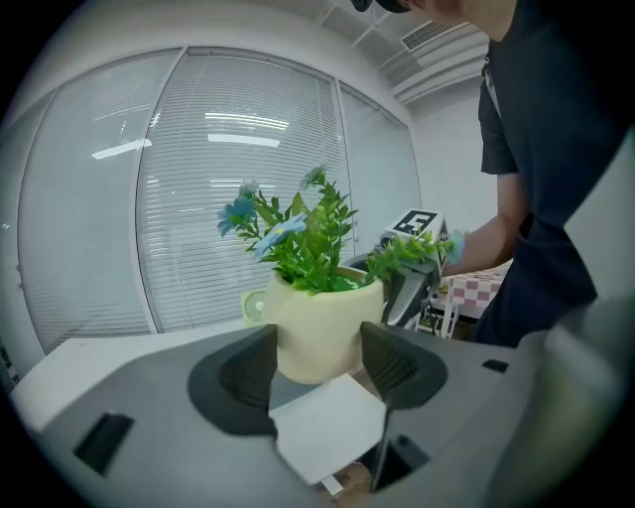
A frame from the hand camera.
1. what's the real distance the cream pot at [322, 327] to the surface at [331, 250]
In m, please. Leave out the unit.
0.05
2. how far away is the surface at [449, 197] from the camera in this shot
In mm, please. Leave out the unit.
919
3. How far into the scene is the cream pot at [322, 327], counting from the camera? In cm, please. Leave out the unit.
8
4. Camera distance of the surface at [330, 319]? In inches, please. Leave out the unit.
3
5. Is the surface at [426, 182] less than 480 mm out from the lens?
no
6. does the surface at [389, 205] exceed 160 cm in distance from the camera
no
